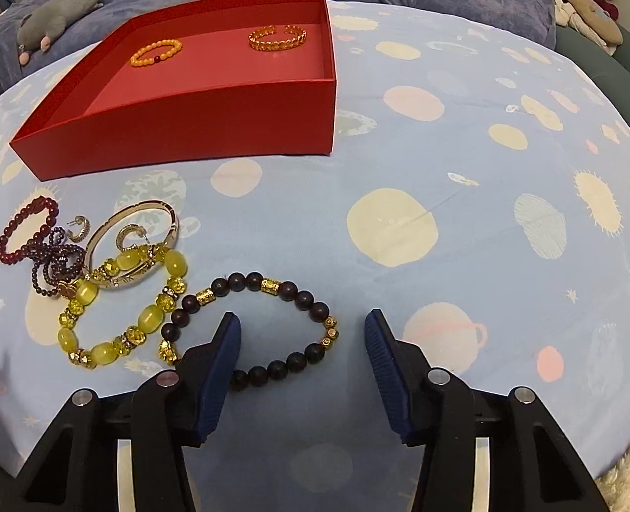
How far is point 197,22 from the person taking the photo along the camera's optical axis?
26.0 centimetres

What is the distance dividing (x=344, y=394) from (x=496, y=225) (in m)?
0.12

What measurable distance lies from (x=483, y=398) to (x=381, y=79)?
0.773ft

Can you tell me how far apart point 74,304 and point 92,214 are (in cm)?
6.3

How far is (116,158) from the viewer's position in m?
0.16

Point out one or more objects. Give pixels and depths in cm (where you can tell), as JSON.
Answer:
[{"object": "orange bead bracelet", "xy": [156, 52]}, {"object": "red box", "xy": [205, 122], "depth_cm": 14.3}, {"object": "gold chain bangle", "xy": [278, 38]}, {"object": "yellow bead bracelet", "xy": [151, 318]}, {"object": "dark bead bracelet", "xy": [302, 301]}]

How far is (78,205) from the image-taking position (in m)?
0.16

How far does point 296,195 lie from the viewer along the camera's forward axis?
0.16 m

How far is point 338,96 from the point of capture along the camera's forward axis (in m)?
0.20

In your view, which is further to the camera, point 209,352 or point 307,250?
point 307,250

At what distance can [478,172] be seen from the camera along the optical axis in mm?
167

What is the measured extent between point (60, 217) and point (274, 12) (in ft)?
0.99

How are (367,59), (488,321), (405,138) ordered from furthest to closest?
1. (367,59)
2. (405,138)
3. (488,321)

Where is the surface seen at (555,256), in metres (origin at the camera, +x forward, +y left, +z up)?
(0.138, -0.142, -0.002)

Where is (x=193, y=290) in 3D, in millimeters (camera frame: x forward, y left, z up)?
(132, 56, -16)

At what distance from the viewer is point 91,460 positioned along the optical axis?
0.144ft

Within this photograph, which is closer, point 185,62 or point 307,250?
point 307,250

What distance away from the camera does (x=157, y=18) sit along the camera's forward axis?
0.24 metres
